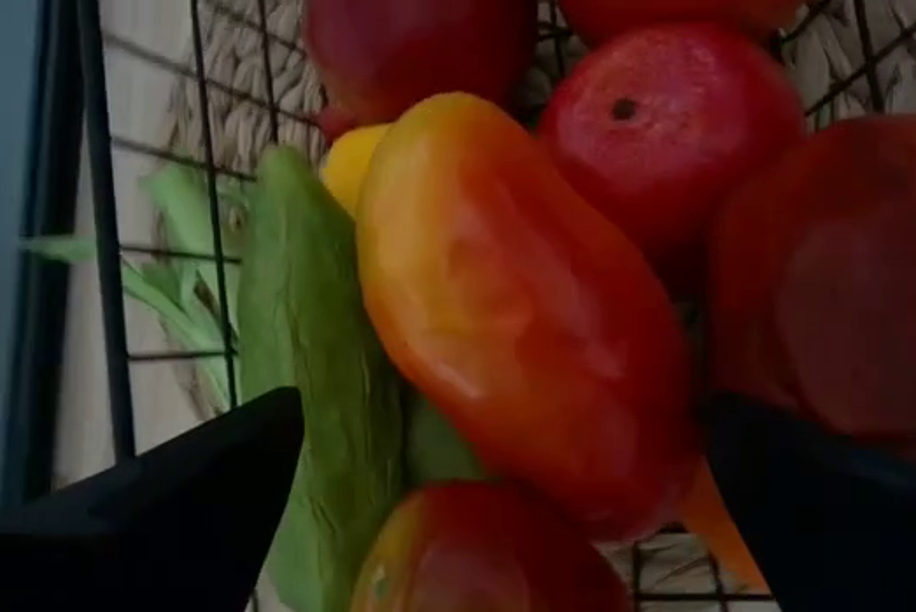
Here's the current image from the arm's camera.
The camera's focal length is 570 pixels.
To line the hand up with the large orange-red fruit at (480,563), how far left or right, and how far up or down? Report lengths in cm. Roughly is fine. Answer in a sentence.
1cm left and 2cm down should do it.

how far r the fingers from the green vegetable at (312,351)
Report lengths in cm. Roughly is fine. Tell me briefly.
Close to 5cm.

